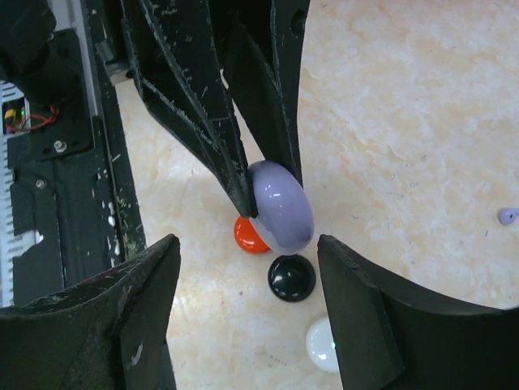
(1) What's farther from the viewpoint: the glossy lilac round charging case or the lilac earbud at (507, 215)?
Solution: the lilac earbud
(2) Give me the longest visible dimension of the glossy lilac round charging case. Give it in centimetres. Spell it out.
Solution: four centimetres
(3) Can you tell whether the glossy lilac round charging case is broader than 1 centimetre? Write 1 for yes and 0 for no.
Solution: 1
